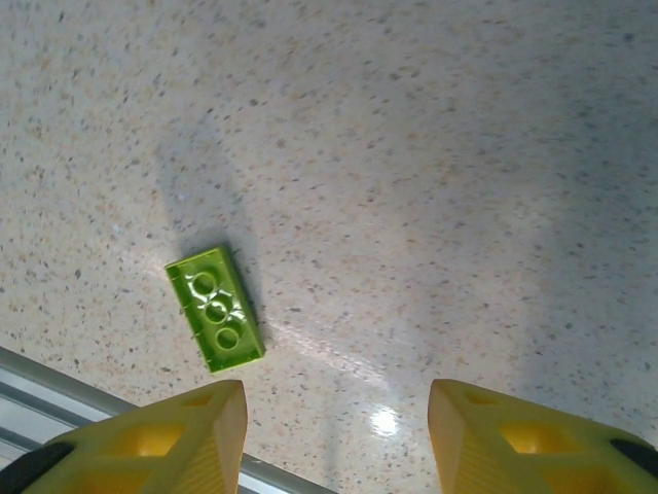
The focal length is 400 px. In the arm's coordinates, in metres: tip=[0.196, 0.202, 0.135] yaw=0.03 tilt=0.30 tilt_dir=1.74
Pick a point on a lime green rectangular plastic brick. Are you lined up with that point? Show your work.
Lime green rectangular plastic brick: at (204, 278)
Spot straight below the gripper: (345, 278)
Offset right in the image ≈ -0.074 m
Offset up in the image ≈ 0.002 m
Image right, in the arm's axes = (cos(yaw), sin(yaw)) = (cos(0.03), sin(0.03)) = (1.000, 0.030)
Image up, in the arm's axes = (-sin(yaw), cos(yaw)) = (-0.030, 1.000)
Move = offset right × image right + offset up × image up = -0.074 × (1.000, 0.030) + 0.002 × (-0.030, 1.000) = (-0.074, 0.000) m
Target = tip + move = (0.196, 0.202) + (-0.074, 0.000) = (0.122, 0.202) m
Distance to move = √((-0.074)² + 0.000²) = 0.074 m
Lined up (within 0.02 m)? 0.074 ≥ 0.02, so no
